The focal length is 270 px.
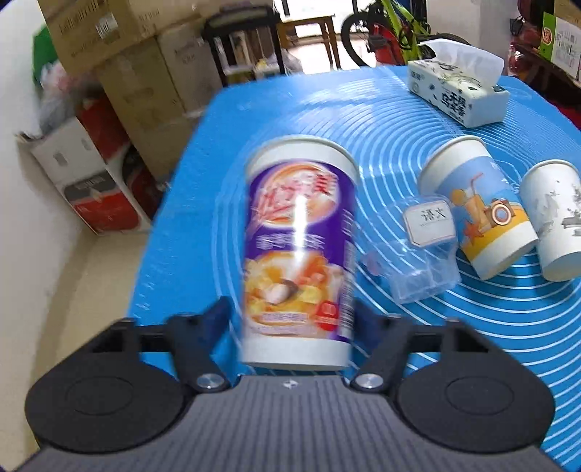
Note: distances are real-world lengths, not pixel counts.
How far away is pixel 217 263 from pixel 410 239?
146mm

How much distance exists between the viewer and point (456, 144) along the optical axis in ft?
0.51

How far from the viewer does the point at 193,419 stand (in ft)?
0.14

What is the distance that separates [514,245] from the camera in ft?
0.40

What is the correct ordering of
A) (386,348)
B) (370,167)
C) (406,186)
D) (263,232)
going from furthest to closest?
1. (370,167)
2. (406,186)
3. (263,232)
4. (386,348)

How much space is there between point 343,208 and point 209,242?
13.3 cm

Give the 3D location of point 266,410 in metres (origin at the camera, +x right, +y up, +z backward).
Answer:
(-0.005, -0.036, -0.048)

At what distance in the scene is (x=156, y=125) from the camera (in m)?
0.66

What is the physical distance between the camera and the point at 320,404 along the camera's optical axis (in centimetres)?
5.0

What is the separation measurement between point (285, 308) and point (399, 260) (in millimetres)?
69

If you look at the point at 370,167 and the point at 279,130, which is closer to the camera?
the point at 370,167

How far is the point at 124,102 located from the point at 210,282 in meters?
0.70

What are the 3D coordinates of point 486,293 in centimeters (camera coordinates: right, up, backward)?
(13.6, -4.0, -15.2)

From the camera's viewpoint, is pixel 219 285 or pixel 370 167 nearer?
pixel 219 285

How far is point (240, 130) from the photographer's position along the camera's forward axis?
341 mm

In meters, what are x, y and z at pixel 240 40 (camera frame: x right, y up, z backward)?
(-0.236, 0.904, -1.001)

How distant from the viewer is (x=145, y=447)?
3.4 centimetres

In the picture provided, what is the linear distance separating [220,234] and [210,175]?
0.303 feet

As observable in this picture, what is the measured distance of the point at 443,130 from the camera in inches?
10.79

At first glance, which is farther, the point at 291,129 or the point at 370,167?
the point at 291,129

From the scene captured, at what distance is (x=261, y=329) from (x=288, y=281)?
0.03 m

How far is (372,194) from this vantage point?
227 mm

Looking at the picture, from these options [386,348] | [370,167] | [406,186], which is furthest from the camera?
[370,167]
